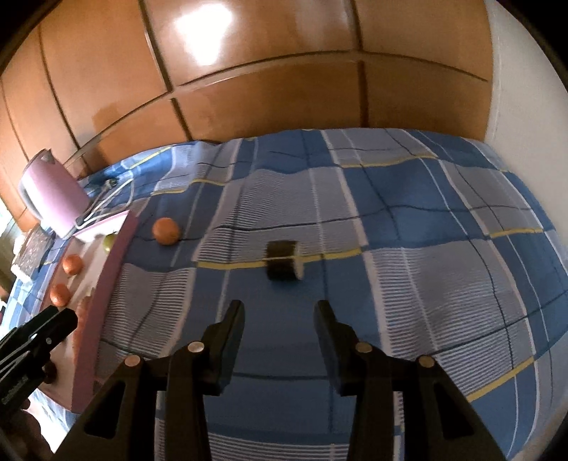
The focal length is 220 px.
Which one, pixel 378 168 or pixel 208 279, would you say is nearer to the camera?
pixel 208 279

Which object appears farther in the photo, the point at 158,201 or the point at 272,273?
the point at 158,201

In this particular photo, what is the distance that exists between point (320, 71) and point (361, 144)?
17.8 cm

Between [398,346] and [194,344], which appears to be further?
[398,346]

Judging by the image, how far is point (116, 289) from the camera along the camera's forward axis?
0.212m

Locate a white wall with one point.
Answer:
[525,89]

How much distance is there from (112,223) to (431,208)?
1.550 feet

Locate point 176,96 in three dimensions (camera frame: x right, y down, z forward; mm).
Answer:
(-222, -328, 354)

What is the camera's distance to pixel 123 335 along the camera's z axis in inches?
6.58

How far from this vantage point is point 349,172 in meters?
0.279

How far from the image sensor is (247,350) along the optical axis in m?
0.155

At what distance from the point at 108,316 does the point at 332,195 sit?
311 mm

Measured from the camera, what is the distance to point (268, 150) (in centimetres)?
35.9

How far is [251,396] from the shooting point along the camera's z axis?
0.419 feet

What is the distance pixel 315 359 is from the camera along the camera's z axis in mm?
141

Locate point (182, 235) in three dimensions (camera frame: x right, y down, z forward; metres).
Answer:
(-0.122, -0.015, 0.259)

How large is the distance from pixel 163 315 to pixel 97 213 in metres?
0.408

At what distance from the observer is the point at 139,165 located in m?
0.449
